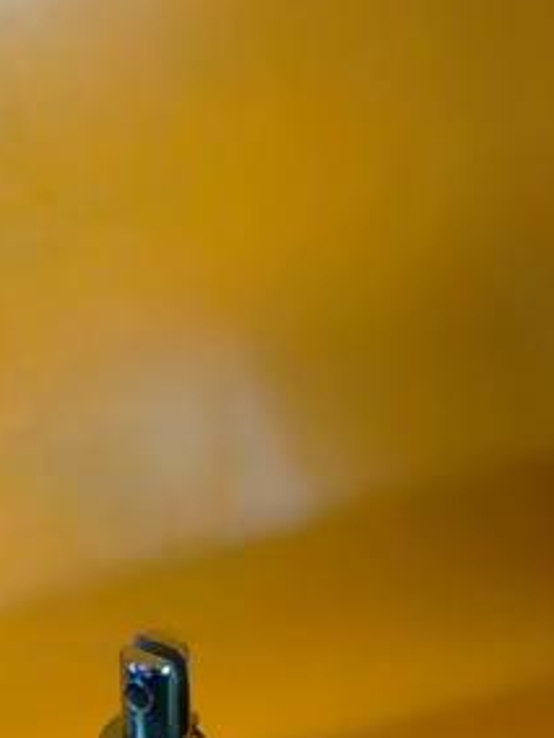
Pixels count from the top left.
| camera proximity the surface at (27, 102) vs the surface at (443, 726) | The surface at (27, 102). |
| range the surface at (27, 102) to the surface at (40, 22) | 1.1 cm. |
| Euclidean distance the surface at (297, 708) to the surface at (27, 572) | 6.0 cm. |
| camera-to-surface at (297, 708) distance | 19.7 cm. |
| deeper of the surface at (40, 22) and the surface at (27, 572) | The surface at (27, 572). |
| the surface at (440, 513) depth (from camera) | 17.8 cm. |
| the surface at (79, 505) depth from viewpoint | 17.2 cm. |
